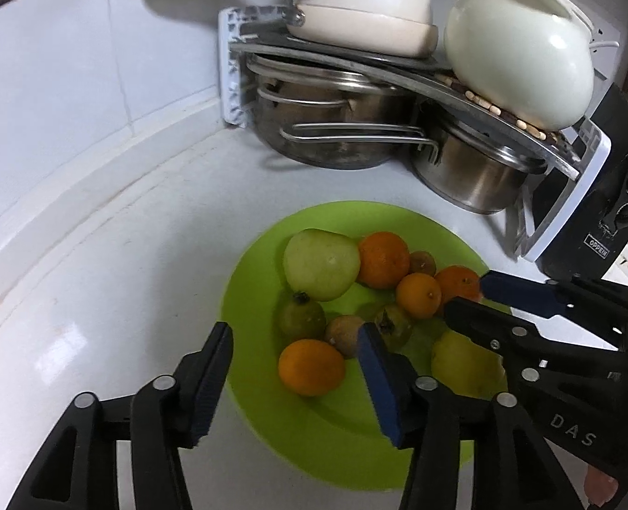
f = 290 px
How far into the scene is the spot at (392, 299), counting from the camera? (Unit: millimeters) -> 209
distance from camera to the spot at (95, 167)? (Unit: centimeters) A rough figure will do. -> 22
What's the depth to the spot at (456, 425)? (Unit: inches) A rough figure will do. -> 2
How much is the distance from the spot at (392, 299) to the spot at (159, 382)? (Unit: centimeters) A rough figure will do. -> 17
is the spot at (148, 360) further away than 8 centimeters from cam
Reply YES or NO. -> YES
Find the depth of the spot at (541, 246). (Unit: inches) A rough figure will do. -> 9
